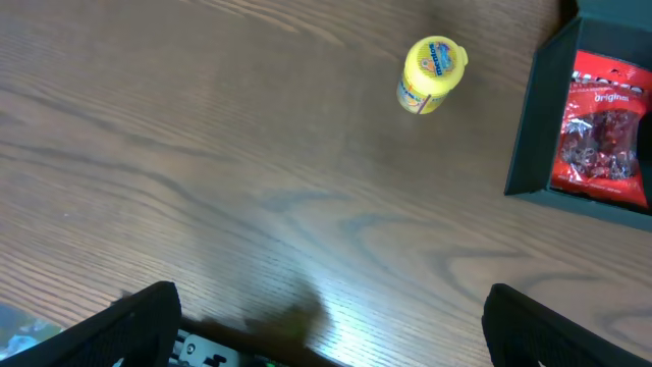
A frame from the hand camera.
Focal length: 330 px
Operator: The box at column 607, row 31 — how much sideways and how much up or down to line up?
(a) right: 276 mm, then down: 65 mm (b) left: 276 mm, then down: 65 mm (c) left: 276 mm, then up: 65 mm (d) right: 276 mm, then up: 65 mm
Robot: d
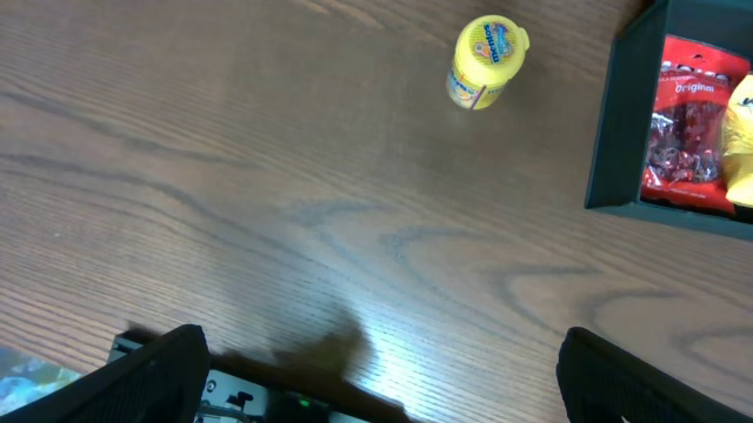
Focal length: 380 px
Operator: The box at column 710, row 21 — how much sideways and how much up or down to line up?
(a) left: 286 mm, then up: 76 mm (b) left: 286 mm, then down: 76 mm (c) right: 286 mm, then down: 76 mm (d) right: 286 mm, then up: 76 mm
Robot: d
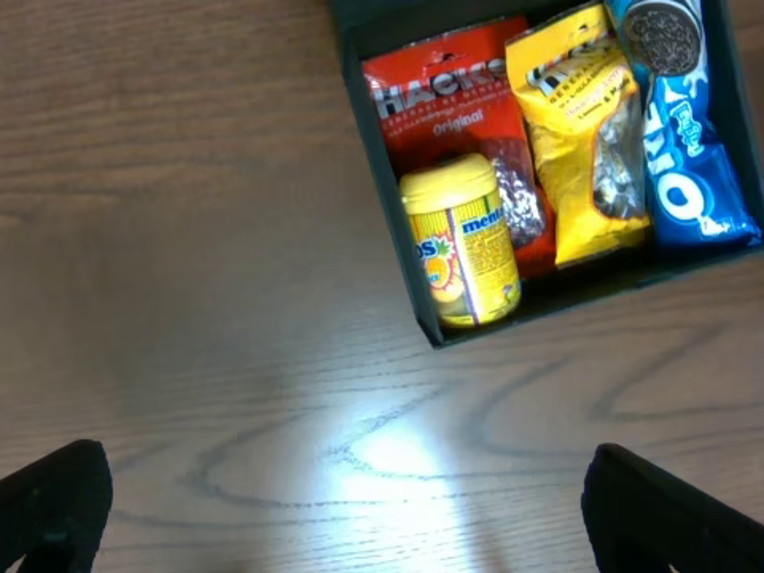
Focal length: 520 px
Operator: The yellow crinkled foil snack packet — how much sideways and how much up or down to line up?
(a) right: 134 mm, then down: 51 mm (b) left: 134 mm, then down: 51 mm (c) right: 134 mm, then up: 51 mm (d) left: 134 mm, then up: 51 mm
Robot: c
